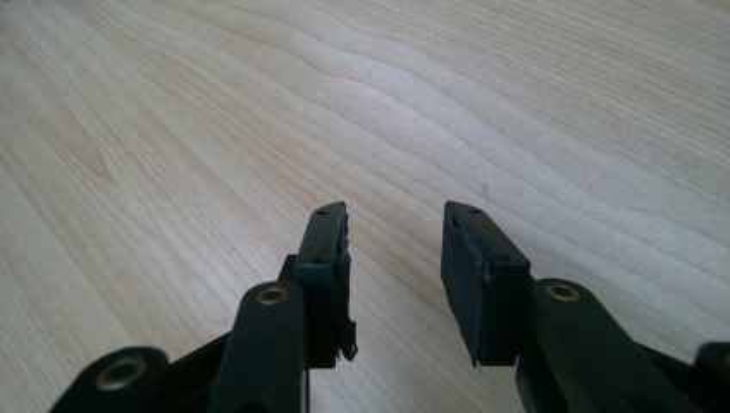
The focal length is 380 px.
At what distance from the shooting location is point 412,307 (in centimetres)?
13.8

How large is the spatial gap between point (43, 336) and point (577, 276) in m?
0.226

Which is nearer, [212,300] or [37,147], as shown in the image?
[212,300]

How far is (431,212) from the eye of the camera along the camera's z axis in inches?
5.78

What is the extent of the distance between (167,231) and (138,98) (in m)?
0.082

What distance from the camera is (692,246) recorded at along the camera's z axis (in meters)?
0.123

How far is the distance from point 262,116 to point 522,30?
12.3 cm

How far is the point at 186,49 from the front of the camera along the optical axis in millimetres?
204

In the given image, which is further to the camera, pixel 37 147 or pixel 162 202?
pixel 37 147

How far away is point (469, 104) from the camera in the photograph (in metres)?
0.157

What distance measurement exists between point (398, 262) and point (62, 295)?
15.9 cm

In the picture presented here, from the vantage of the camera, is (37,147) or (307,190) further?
(37,147)

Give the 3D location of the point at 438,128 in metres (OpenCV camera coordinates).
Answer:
(0.031, -0.033, 0.157)

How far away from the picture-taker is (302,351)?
0.056m

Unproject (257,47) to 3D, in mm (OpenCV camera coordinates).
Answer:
(-55, -82, 193)

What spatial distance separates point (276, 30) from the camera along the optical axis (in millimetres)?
194

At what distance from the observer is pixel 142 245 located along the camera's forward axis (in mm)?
172

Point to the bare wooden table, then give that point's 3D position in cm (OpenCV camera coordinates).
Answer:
[214,129], at (-7.4, -3.7, 18.3)
